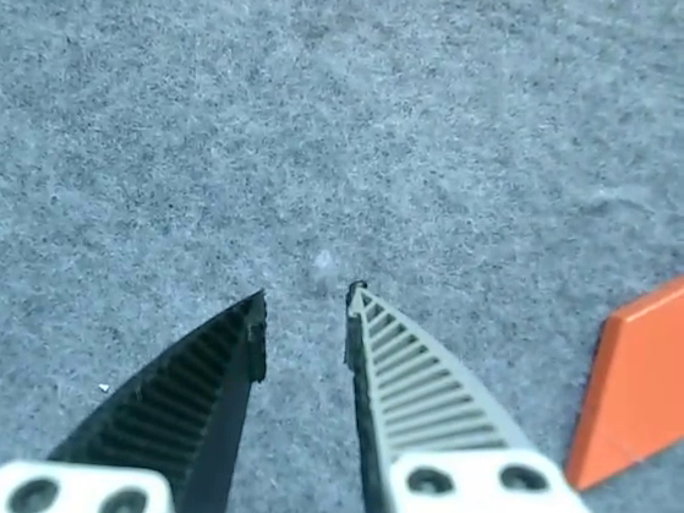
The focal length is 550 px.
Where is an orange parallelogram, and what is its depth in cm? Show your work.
Pixel: (633, 402)
Endpoints: (619, 471), (670, 282)
Apparent span = sqrt((670 - 619)^2 + (471 - 282)^2) = 196 px
Physical span ≈ 5.3 cm
Distance from the camera = focal length * physical span / apparent span = 550 * 5.3 / 196 = 14.9 cm
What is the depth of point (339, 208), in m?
0.163
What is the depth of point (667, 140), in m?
0.159
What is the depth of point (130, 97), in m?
0.170
